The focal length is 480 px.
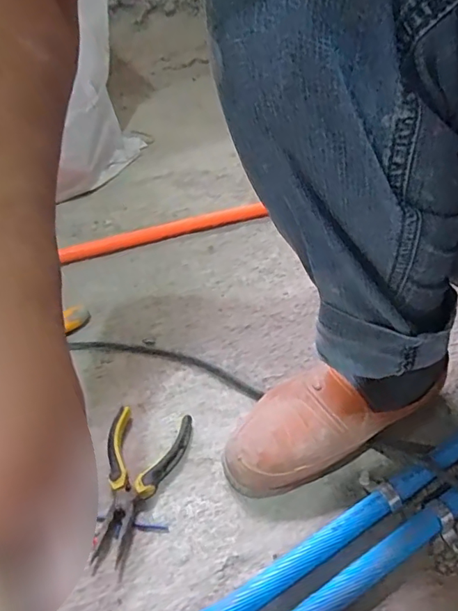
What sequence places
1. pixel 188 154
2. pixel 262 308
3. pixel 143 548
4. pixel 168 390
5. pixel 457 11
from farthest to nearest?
pixel 188 154, pixel 262 308, pixel 168 390, pixel 143 548, pixel 457 11

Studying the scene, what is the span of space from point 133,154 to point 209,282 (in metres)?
0.429

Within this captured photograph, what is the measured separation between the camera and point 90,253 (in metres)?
0.723

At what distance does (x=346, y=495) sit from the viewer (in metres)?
0.458

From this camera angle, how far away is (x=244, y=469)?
0.437 metres

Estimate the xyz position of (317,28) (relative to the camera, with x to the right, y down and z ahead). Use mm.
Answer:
(36, -114, 199)

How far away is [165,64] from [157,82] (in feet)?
0.175

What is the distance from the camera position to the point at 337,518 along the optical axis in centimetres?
42.1

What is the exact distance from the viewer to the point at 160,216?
80.1 centimetres

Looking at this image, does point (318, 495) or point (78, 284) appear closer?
point (318, 495)

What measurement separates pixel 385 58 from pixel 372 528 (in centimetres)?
37.4

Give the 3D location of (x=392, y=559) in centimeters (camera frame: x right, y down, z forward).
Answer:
(13.5, 21.0, 39.9)

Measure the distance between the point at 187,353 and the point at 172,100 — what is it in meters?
0.786

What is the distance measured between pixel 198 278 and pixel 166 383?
0.618 feet

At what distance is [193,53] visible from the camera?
135.9 cm

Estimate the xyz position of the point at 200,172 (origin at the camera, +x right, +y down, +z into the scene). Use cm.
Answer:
(-5.4, -25.6, 92.8)

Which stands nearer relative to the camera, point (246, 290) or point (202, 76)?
point (246, 290)

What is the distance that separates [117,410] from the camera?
20.96 inches

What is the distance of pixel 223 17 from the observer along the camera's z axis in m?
0.220

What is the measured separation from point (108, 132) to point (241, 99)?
783 mm

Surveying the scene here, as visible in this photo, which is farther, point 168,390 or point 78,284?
point 78,284

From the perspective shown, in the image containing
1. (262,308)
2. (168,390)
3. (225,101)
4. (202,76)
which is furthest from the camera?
(202,76)

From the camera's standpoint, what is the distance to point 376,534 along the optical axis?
16.51 inches
